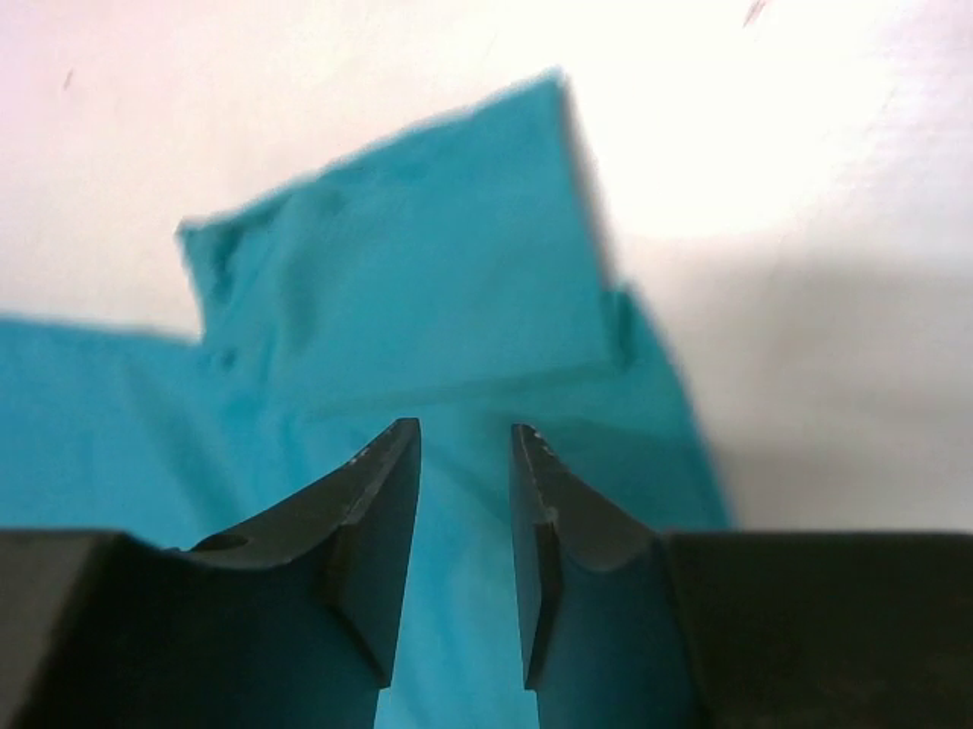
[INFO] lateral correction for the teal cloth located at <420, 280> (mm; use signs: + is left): +14
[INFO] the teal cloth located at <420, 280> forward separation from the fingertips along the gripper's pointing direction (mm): 52
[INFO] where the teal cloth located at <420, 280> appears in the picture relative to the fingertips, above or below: above
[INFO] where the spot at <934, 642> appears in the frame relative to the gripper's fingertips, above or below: below
